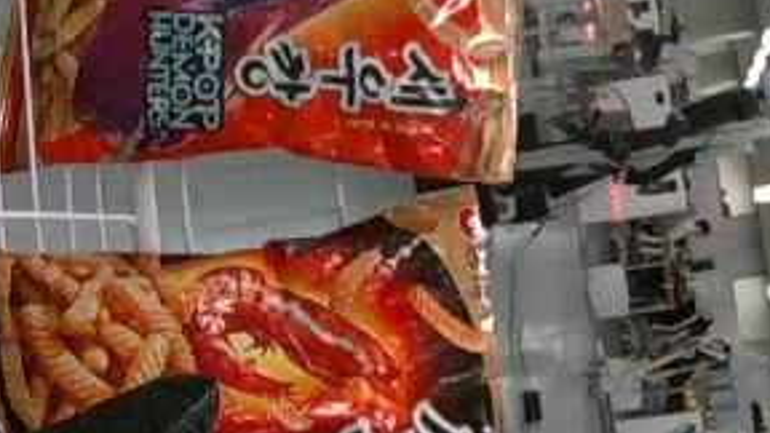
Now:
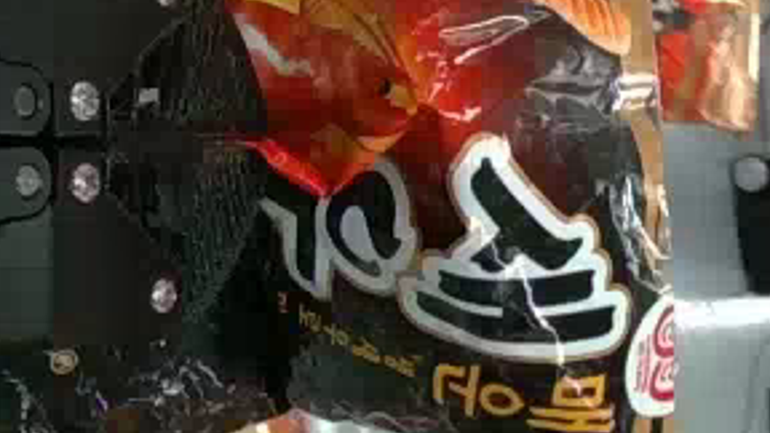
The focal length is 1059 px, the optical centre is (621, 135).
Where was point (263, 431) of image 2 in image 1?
out of view
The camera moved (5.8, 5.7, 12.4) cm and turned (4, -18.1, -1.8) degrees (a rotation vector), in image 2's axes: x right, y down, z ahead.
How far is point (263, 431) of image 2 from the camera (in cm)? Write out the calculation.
In image 1: out of view, so can't triangulate
Depth ≈ 38.8 cm
